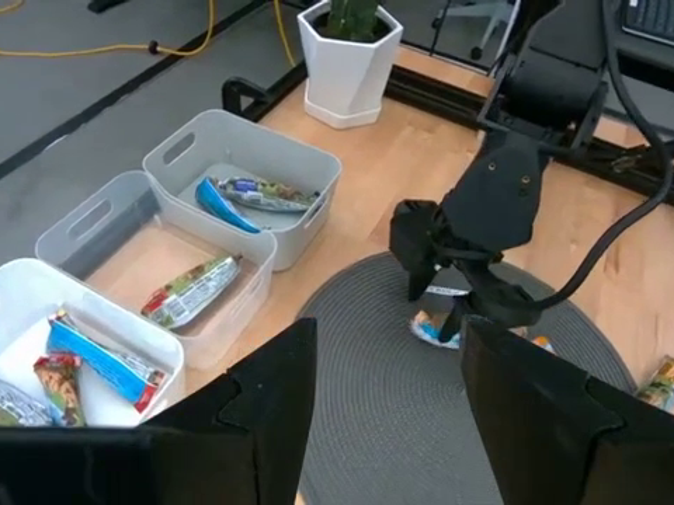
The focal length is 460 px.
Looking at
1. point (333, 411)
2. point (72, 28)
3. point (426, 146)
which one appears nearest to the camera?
point (333, 411)

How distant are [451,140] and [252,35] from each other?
2.285 metres

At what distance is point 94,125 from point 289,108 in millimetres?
1654

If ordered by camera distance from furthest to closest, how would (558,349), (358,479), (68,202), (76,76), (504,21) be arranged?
(504,21)
(76,76)
(68,202)
(558,349)
(358,479)

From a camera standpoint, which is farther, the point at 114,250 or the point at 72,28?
the point at 72,28

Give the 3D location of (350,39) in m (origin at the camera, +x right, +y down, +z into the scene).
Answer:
(0.018, -0.293, 0.626)

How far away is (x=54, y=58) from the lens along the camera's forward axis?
90.24 inches

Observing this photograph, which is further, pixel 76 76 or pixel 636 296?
pixel 76 76

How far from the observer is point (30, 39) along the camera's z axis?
2.373 m

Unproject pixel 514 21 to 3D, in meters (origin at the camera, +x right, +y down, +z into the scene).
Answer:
(0.352, -0.458, 0.899)

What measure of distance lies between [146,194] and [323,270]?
0.220 meters

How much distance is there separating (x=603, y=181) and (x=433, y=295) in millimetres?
375

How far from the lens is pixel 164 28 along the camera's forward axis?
101.22 inches

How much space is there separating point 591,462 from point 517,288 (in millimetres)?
352

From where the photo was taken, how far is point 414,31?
283.6 cm

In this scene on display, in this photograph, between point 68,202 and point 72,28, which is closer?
point 68,202

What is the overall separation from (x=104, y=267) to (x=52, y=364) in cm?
13.1

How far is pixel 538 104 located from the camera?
345mm

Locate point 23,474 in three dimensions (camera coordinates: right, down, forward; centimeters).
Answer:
(-2.5, 1.8, 3.6)

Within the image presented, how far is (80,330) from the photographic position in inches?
16.65

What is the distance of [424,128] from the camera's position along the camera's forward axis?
73.0 cm

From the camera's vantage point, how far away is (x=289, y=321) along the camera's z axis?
1.594 ft

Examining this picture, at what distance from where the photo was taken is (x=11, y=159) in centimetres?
181.6
